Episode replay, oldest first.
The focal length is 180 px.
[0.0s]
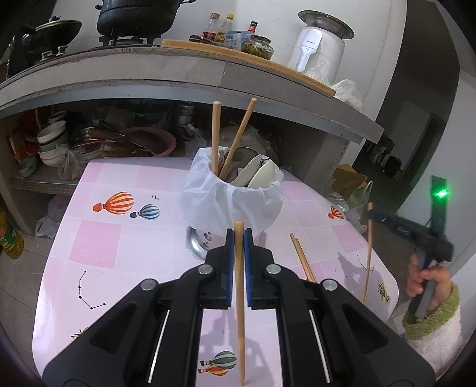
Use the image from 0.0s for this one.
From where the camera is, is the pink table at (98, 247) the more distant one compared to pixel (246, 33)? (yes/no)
no
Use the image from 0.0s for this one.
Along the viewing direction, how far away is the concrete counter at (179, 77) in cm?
About 28.9 cm.
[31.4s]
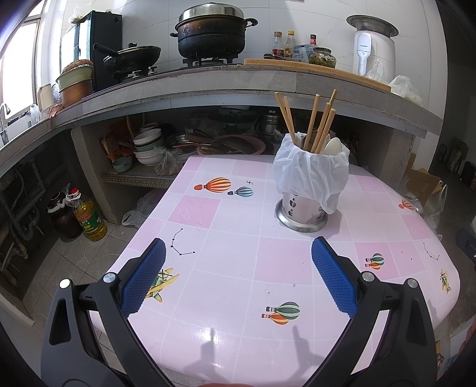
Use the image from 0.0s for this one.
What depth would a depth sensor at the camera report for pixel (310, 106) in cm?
39.2 cm.
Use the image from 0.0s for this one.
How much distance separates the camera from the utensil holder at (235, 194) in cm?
I'd say 20.4 cm.
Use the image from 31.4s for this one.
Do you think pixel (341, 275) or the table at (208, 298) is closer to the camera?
I'd say pixel (341, 275).
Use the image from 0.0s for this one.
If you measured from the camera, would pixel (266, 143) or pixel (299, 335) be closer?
I'd say pixel (299, 335).
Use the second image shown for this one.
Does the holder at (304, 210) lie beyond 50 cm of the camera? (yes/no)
no
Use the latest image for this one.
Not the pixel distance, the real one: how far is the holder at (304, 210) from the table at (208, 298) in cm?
It comes to 22.8 cm.
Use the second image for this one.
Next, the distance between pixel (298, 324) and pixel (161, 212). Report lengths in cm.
Close to 35.8 cm.
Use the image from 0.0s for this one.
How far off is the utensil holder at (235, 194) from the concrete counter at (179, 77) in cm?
Roughly 25.9 cm in a straight line.
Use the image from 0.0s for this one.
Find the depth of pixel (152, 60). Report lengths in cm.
Roughly 25.1 cm.
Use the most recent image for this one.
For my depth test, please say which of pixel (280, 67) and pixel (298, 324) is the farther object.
My answer is pixel (280, 67).
